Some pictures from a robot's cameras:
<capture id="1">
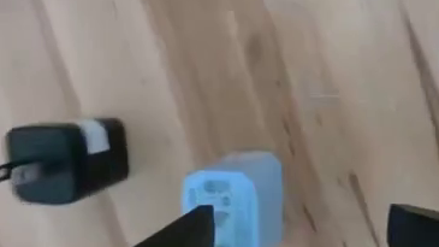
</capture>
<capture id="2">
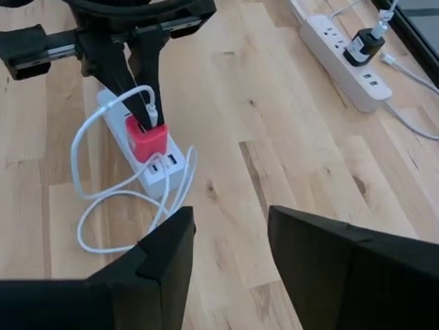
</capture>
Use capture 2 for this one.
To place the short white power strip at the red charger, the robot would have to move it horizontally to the left in the image.
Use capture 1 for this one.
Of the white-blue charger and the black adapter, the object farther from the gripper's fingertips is the black adapter.
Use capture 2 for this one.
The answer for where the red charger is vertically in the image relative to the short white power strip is down.
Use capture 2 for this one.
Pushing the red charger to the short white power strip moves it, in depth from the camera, farther
